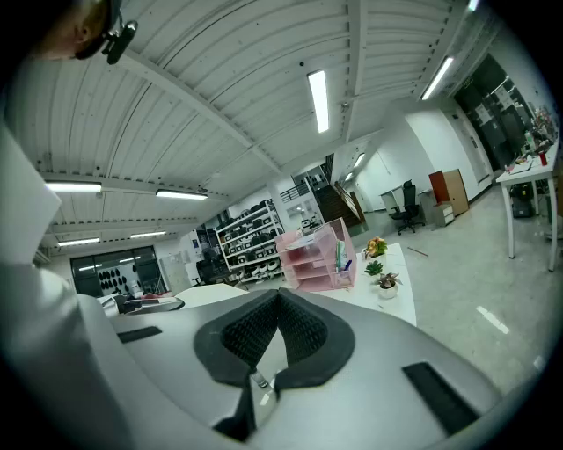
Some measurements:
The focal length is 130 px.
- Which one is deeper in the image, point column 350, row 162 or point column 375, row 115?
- Point column 350, row 162.
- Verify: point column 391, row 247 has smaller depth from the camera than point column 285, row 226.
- Yes.
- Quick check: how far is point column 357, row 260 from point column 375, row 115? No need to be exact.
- Roughly 3.7 meters.
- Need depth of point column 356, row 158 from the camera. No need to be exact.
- Roughly 4.4 meters.
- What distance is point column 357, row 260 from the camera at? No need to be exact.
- Roughly 0.7 meters.
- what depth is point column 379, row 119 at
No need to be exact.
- Roughly 2.4 meters.
